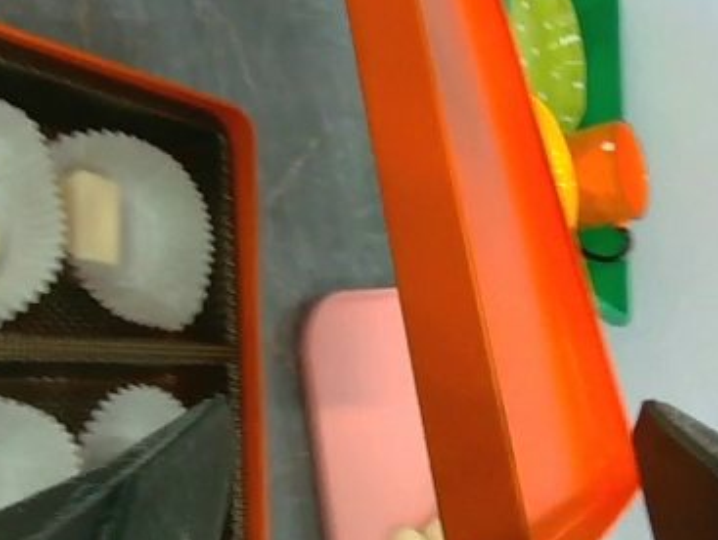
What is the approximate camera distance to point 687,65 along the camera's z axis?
0.734 meters

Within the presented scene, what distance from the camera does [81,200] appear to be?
32.1cm

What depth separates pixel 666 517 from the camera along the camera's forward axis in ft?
0.414

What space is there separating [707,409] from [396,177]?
61.8 centimetres

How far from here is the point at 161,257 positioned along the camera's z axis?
34.7 centimetres

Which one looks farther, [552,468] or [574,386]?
[574,386]

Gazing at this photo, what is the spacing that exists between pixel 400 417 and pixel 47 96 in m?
0.286

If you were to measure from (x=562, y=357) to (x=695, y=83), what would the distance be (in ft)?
1.779

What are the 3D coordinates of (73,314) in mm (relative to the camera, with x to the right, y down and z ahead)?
(-111, 18, 312)

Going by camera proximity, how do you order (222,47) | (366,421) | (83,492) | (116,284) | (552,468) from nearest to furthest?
(83,492), (552,468), (116,284), (222,47), (366,421)

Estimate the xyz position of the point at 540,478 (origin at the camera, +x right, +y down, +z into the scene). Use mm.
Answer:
(57, 65, 233)

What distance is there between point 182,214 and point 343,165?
0.533 ft

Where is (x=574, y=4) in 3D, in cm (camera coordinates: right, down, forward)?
(22.3, -27.4, 78.4)

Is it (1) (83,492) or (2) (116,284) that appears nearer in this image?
(1) (83,492)

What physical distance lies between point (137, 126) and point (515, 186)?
0.523 feet

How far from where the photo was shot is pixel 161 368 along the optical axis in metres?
0.327

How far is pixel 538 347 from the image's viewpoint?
0.272m

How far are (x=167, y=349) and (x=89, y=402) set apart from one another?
3.5 cm

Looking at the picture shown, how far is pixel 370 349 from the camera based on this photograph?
1.575 feet

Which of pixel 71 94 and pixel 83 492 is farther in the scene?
pixel 71 94

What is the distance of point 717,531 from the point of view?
4.11 inches

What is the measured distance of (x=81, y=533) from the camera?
9.3 cm

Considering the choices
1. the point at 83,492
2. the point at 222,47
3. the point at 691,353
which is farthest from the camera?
the point at 691,353
